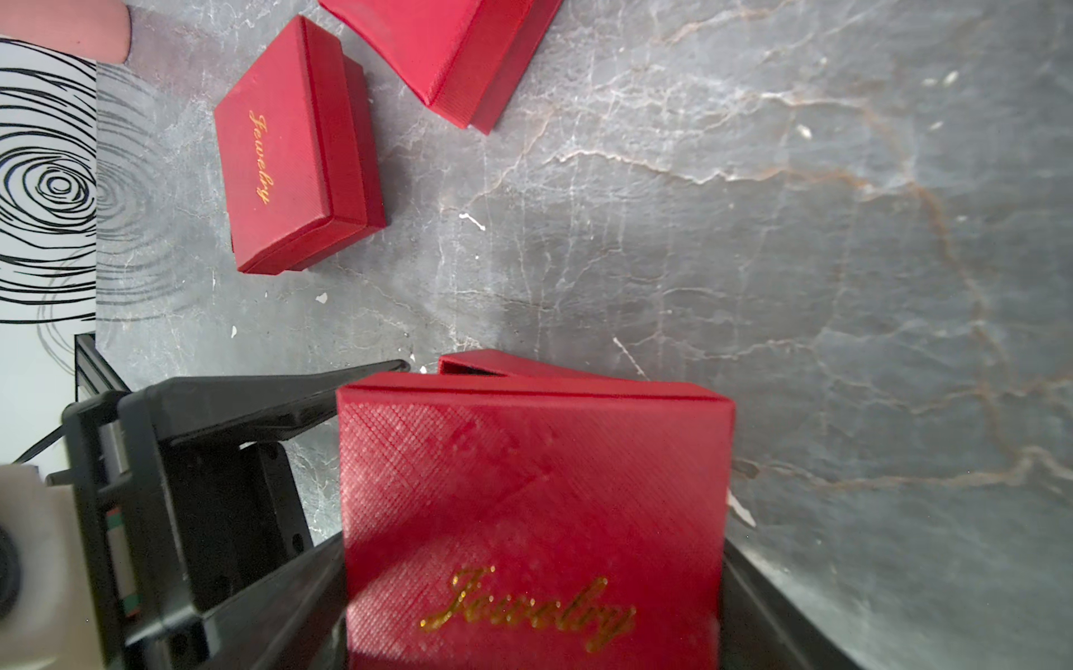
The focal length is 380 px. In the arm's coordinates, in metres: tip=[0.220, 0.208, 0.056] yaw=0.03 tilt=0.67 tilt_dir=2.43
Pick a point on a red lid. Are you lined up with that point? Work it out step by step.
Red lid: at (534, 493)
Where the gripper would land if lowered straight down: (528, 547)
Gap right in the picture ≈ 0.010 m
Gap up in the picture ≈ 0.021 m
Picture right, in the arm's axes = (cos(yaw), sin(yaw)) = (cos(0.03), sin(0.03)) = (1.000, 0.030)
Picture up, in the arm's axes = (-sin(yaw), cos(yaw)) = (-0.030, 1.000)
Move = gap right × picture right + gap up × picture up = 0.010 × (1.000, 0.030) + 0.021 × (-0.030, 1.000) = (0.009, 0.021) m
New position = tip + move = (0.220, 0.208) + (0.009, 0.021) = (0.229, 0.229) m
Distance to move = √(0.009² + 0.021²) = 0.023 m
Lined up (within 0.02 m)? 0.023 ≥ 0.02, so no
